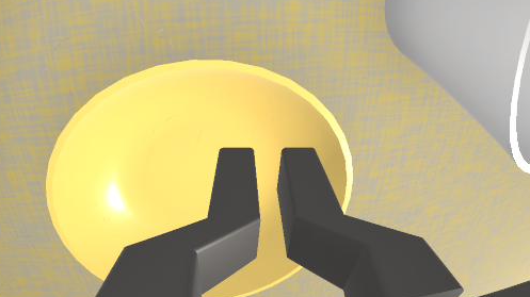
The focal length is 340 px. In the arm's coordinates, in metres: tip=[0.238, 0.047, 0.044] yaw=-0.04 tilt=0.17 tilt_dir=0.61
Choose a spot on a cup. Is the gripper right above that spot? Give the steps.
Cup: pixel (487, 38)
Where the gripper would land: (232, 90)
Gap right in the image ≈ 0.064 m
Gap up in the image ≈ 0.040 m
Image right, in the arm's axes = (cos(yaw), sin(yaw)) = (cos(-0.04), sin(-0.04)) = (0.999, -0.040)
Image up, in the arm's axes = (-sin(yaw), cos(yaw)) = (0.040, 0.999)
Move = gap right · image right + gap up · image up = 0.064 · (0.999, -0.040) + 0.040 · (0.040, 0.999) = (0.066, 0.037) m
New position = tip + move = (0.238, 0.047) + (0.066, 0.037) = (0.304, 0.084) m
Length of the move = √(0.066² + 0.037²) = 0.076 m
Lined up (within 0.02 m)? 0.076 ≥ 0.02, so no
